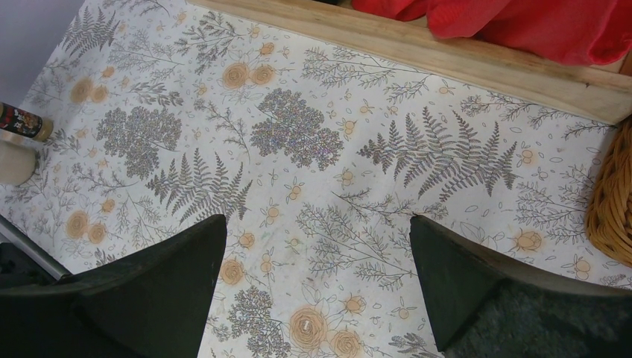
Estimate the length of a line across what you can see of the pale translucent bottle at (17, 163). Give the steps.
Real span ≈ 5.8 cm
Endpoints: (17, 145), (17, 184)
Span in the image = 184 - 145 = 39 px
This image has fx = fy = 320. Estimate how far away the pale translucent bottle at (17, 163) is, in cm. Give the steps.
Depth = focal length × real span / span in the image = 320 × 5.8 / 39 = 47.6 cm
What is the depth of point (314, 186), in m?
0.36
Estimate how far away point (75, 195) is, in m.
0.46
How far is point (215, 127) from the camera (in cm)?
42.0
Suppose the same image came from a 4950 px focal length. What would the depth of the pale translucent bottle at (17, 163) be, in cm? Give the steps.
Depth = focal length × real span / span in the image = 4950 × 5.8 / 39 = 736.2 cm
